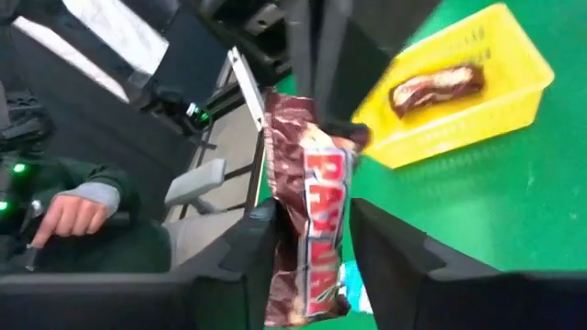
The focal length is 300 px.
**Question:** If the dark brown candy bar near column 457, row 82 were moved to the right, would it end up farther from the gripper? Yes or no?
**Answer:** yes

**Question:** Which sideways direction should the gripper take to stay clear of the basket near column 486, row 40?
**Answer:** left

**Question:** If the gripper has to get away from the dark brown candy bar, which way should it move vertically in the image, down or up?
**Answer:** down

